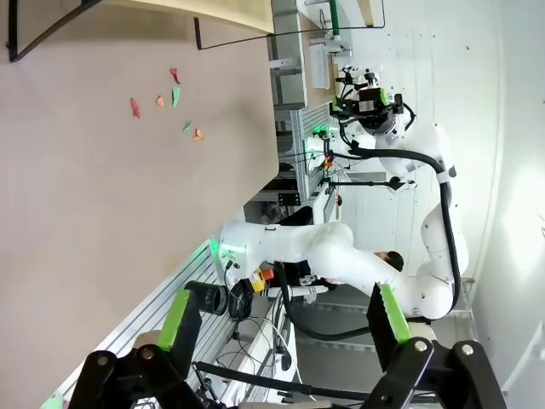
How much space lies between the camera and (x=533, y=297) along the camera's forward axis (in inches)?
85.80

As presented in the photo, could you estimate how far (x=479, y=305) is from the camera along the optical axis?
346.3 centimetres

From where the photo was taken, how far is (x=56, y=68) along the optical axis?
0.901 feet

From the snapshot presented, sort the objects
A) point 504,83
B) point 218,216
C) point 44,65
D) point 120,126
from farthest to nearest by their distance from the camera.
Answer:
1. point 504,83
2. point 218,216
3. point 120,126
4. point 44,65

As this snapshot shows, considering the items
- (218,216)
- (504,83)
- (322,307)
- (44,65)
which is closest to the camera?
(44,65)

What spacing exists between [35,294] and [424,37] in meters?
4.142

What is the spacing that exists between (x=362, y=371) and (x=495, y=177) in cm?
286.7

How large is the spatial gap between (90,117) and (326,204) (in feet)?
8.016

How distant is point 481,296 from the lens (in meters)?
3.446

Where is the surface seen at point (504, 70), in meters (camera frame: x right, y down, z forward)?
(2.698, -1.761, 2.653)

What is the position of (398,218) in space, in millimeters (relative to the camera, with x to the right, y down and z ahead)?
(1625, 7, 3958)

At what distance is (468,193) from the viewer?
3.439 metres

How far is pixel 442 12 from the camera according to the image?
2806 millimetres

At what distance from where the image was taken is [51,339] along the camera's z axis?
0.286 meters

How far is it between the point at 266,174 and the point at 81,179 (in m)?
0.708

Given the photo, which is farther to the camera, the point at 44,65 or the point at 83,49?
the point at 83,49

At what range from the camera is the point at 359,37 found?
3.316 meters

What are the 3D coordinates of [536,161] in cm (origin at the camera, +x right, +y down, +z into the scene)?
(253.3, -55.4, 221.7)

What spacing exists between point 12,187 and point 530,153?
3.594 m

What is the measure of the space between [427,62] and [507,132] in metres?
1.286

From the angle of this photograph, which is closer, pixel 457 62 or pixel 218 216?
pixel 218 216

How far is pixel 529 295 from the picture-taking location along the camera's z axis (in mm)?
2276

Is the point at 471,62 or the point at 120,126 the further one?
the point at 471,62
